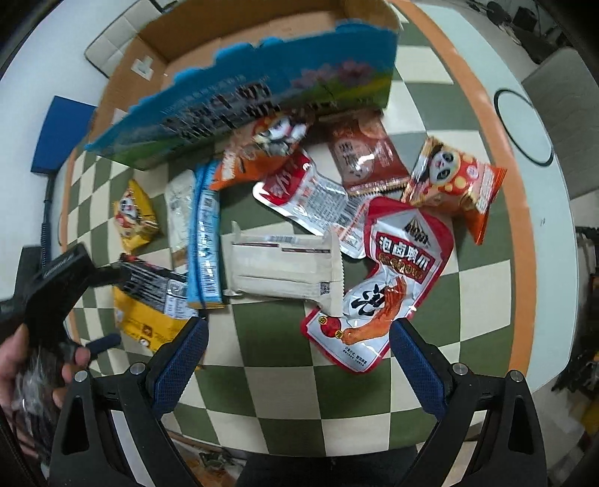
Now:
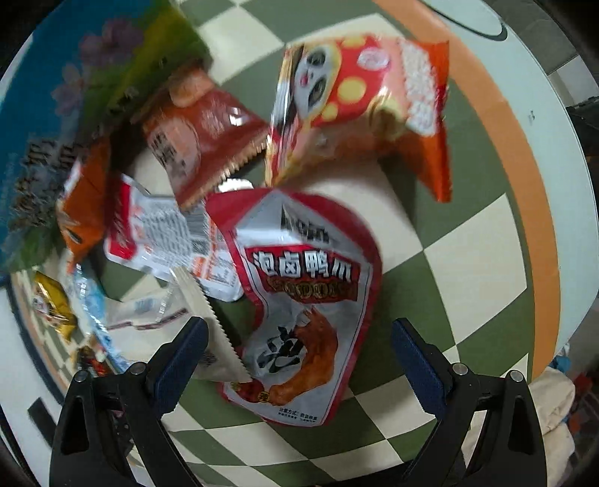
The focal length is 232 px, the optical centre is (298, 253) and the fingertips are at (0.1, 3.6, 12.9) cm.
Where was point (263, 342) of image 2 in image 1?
[360, 292]
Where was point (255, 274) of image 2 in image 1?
[376, 247]
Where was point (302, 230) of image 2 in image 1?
[415, 233]
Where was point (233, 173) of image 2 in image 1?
[383, 191]
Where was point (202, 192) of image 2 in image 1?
[362, 191]
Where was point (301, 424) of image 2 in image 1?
[352, 366]
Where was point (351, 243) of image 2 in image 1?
[438, 247]
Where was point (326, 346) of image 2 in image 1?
[392, 309]
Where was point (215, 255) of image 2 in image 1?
[351, 229]
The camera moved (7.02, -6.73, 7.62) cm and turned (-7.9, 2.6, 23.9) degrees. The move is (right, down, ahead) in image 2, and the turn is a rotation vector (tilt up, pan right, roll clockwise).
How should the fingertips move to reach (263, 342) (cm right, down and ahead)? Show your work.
Same point in image 1: (360, 292)
Lens distortion: small
With the camera's turn undone = (360, 292) rotated by (7.9, -2.6, -23.9) degrees = (353, 235)
Parallax in y = 235 - 342 = -107 px
Pixels from centre = 235 - 253 = -18 px
Depth = (focal length * move down - pixels from centre * move ahead) / parallax = (232 * (-6.73) - (-18) * 7.62) / (-107) = (-1561.36 - (-137.16)) / (-107) = -1424.2 / (-107) = 13.3 cm
Right of the camera: about -2.1 cm
Down from the camera: about 5.5 cm
From the fingertips = (right, down, depth) - fingertips = (-2.1, 5.5, 13.3) - (0.1, 3.6, 12.9) = (-2.2, 1.9, 0.4) cm
Would closing now pinch that exact spot? no
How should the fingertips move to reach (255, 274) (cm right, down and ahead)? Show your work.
Same point in image 1: (376, 247)
Lens distortion: small
With the camera's turn undone = (376, 247) rotated by (7.9, -2.6, -23.9) degrees = (351, 186)
Parallax in x = 351 - 255 = 96 px
Pixels from centre = 351 - 298 = 53 px
Depth = (focal length * move right - pixels from centre * move ahead) / parallax = (232 * 7.02 - 53 * 7.62) / 96 = (1628.64 - 403.86) / 96 = 1224.78 / 96 = 12.8 cm
Right of the camera = (x - centre x) * depth / focal length = (255 - 298) * 12.8 / 232 = -2.4 cm
Down from the camera = (y - centre y) * depth / focal length = (274 - 253) * 12.8 / 232 = 1.2 cm
From the fingertips = (right, down, depth) - fingertips = (-2.4, 1.2, 12.8) - (0.1, 3.6, 12.9) = (-2.5, -2.4, -0.1) cm
Would closing now pinch that exact spot? no
